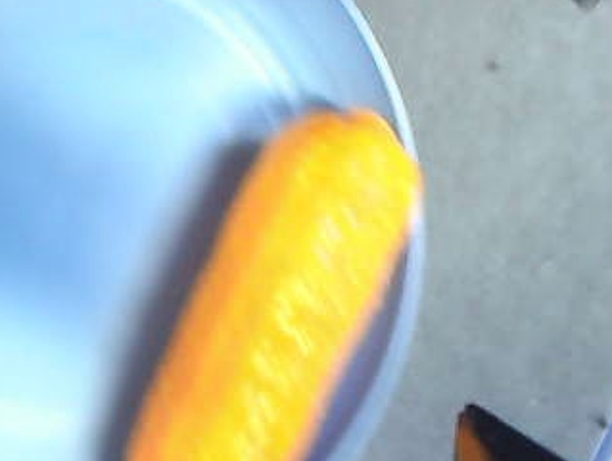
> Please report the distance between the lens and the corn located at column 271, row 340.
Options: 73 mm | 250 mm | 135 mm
250 mm
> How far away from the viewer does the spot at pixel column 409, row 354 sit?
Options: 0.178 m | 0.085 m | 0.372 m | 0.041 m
0.372 m
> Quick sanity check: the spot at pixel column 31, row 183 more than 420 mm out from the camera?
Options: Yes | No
No
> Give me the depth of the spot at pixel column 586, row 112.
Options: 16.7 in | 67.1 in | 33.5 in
16.7 in
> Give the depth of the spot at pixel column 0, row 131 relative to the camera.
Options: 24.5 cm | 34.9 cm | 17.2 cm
24.5 cm
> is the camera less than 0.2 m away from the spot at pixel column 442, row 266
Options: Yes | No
No
